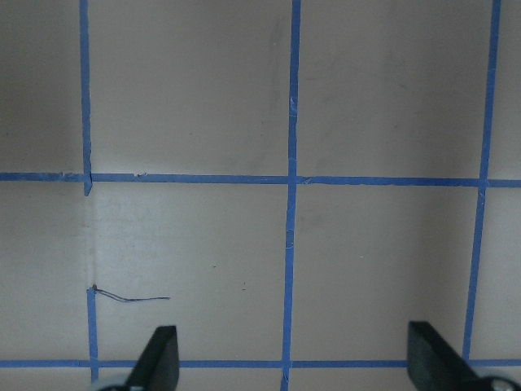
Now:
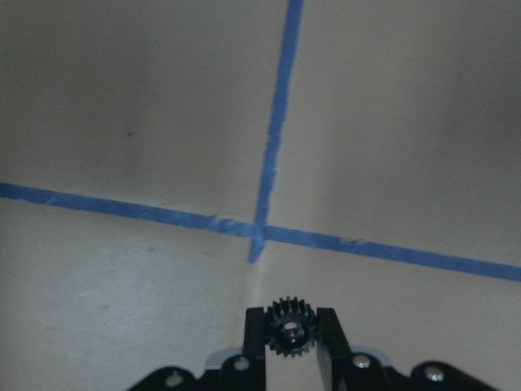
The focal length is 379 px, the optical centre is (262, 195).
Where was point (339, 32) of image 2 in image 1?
[109, 60]
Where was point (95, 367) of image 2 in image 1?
[12, 268]
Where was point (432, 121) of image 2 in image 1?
[170, 102]
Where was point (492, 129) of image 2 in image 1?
[205, 101]
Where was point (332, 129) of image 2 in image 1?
[116, 114]
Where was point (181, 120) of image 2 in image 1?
[32, 122]
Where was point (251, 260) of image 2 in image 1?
[85, 194]
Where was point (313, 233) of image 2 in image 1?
[118, 174]
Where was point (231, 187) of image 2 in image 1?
[67, 155]
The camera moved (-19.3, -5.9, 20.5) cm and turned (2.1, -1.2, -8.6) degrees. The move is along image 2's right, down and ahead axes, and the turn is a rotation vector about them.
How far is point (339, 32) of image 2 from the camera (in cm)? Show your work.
Same point in image 1: (109, 60)
Lens distortion: small
Corrected for the turn = (109, 60) rotated by (-2.1, 1.2, 8.6) degrees = (140, 56)
Parallax in x = 140 - 339 = -199 px
Pixels from centre = 140 - 262 = -122 px
Depth = (focal length * move right - pixels from centre * move ahead) / parallax = (379 * (-19.3) - (-122) * 20.5) / (-199) = (-7314.7 - (-2501)) / (-199) = -4813.7 / (-199) = 24.2 cm
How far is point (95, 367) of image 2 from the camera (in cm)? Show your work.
Same point in image 1: (12, 268)
Lens distortion: small
Corrected for the turn = (12, 268) rotated by (-2.1, 1.2, 8.6) degrees = (13, 244)
Parallax in y = 244 - 367 = -123 px
Pixels from centre = 244 - 195 = 49 px
Depth = (focal length * move down - pixels from centre * move ahead) / parallax = (379 * (-5.9) - 49 * 20.5) / (-123) = (-2236.1 - 1004.5) / (-123) = -3240.6 / (-123) = 26.3 cm
